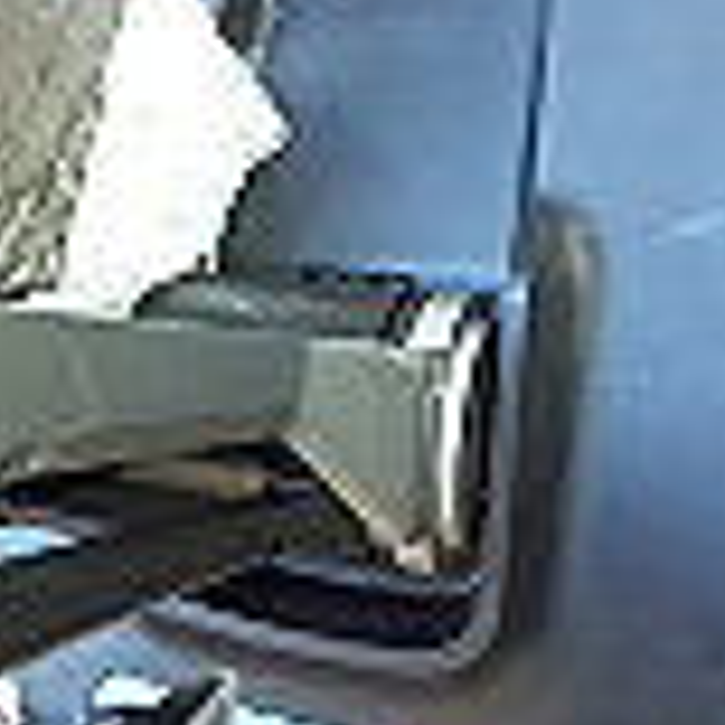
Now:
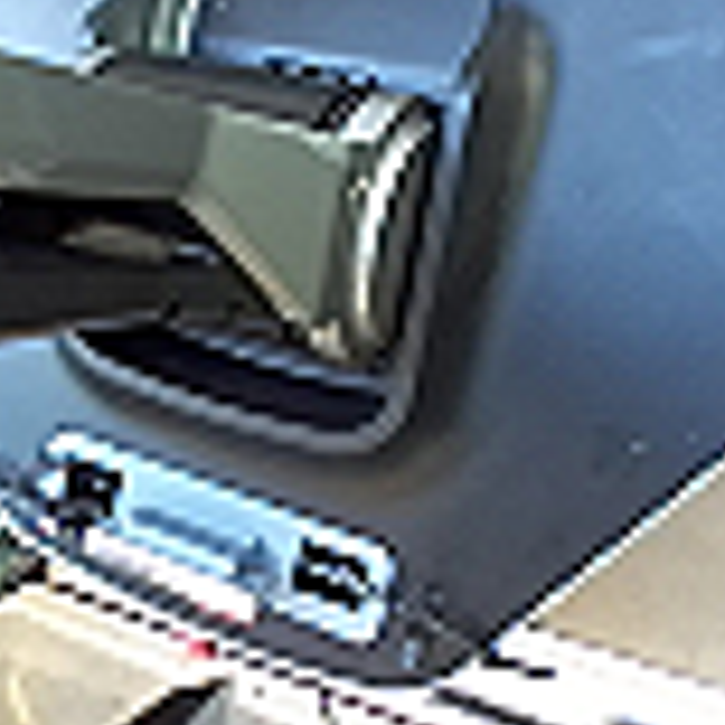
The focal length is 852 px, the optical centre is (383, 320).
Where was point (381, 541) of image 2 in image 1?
out of view
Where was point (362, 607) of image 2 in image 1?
out of view
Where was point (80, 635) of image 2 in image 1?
out of view
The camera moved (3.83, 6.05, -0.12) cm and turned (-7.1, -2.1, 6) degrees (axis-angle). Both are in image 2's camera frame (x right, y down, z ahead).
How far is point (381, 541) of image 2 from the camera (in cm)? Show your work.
Same point in image 1: out of view, so can't triangulate
Depth by eye ~ 44.4 cm
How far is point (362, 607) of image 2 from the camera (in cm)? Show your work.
Same point in image 1: out of view, so can't triangulate
Depth by eye ~ 45.0 cm
